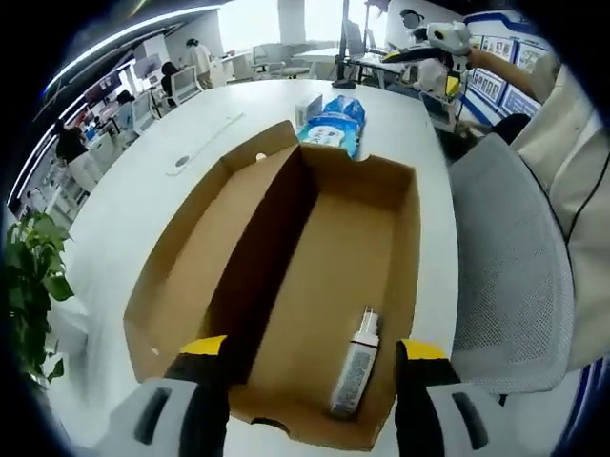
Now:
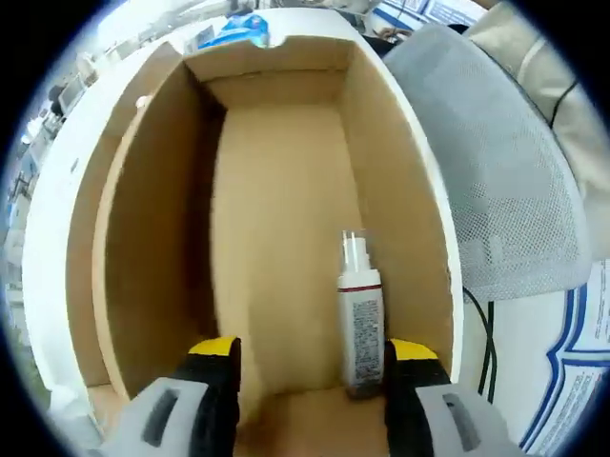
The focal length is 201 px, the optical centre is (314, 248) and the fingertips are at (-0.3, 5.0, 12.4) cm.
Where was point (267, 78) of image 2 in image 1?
[352, 177]
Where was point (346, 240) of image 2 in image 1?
[366, 312]
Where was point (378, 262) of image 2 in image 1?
[381, 332]
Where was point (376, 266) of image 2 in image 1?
[379, 334]
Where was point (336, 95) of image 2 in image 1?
[396, 206]
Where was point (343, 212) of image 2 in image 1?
[372, 293]
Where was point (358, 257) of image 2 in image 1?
[370, 325]
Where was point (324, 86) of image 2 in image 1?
[389, 196]
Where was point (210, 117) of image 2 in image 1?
[306, 191]
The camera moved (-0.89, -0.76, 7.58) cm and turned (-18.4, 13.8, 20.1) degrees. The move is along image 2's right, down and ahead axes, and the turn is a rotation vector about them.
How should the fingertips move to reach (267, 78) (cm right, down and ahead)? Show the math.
Match in image 1: (352, 177)
Lens distortion: too large to triangulate
Depth by eye ≈ 14.0 cm
Right of the camera ≈ -4.6 cm
Down from the camera ≈ -16.6 cm
Offset = (right, down, depth) - fingertips = (-4.6, -16.6, 14.0) - (-0.3, 5.0, 12.4) = (-4.3, -21.6, 1.6) cm
Would closing now pinch that exact spot? no
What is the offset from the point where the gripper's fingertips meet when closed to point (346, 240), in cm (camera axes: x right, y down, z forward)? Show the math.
Match in image 1: (366, 312)
Lens distortion: too large to triangulate
Depth by eye ≈ 14.0 cm
Right of the camera = (x - centre x) × depth / focal length = (346 - 314) × 14.0 / 201 = 2.2 cm
Down from the camera = (y - centre y) × depth / focal length = (240 - 248) × 14.0 / 201 = -0.6 cm
Offset = (right, down, depth) - fingertips = (2.2, -0.6, 14.0) - (-0.3, 5.0, 12.4) = (2.5, -5.6, 1.6) cm
Would closing now pinch that exact spot? no
